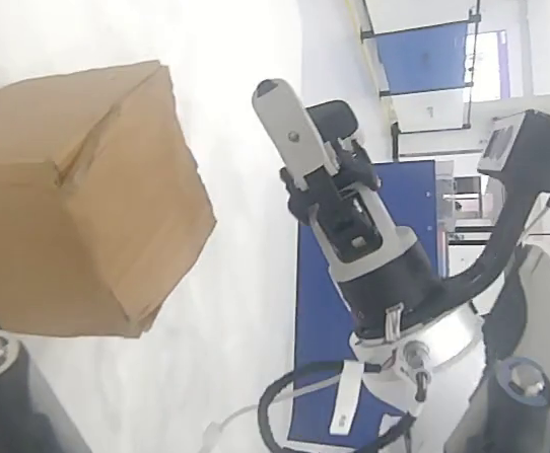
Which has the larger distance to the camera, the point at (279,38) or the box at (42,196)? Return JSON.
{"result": "point at (279,38)"}
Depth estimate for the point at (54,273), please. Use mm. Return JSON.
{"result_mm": 160}
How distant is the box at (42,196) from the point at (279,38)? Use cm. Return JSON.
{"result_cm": 52.2}
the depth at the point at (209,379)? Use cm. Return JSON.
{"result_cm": 40.8}
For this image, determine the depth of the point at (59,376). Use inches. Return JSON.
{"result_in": 9.8}
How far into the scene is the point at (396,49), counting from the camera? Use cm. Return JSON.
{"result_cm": 499.2}
